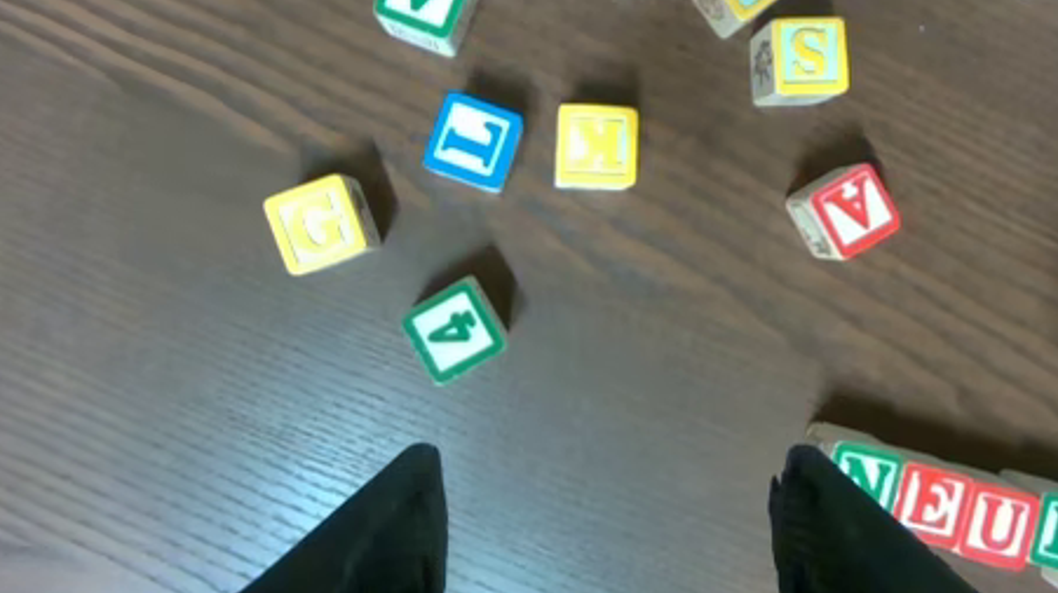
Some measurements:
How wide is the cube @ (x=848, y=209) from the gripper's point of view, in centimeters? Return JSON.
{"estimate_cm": 4.0}
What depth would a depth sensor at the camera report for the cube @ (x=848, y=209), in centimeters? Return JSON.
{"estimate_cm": 29.9}
